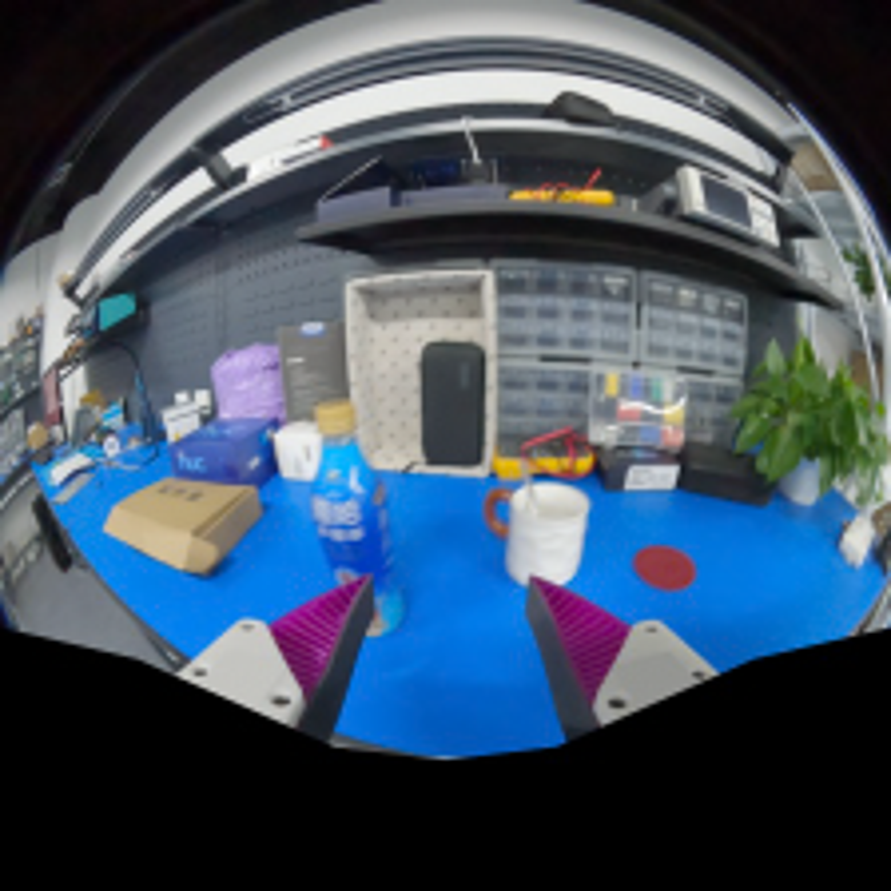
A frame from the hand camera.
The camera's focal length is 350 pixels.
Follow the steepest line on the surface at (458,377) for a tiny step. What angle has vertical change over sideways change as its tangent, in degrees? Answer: 89°
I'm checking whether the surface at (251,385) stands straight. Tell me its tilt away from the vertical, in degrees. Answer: 7°
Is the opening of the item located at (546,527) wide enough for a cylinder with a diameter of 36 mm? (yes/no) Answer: yes
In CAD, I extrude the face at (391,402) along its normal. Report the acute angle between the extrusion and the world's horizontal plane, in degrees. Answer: 0°
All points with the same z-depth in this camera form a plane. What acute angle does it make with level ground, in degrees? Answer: 69°
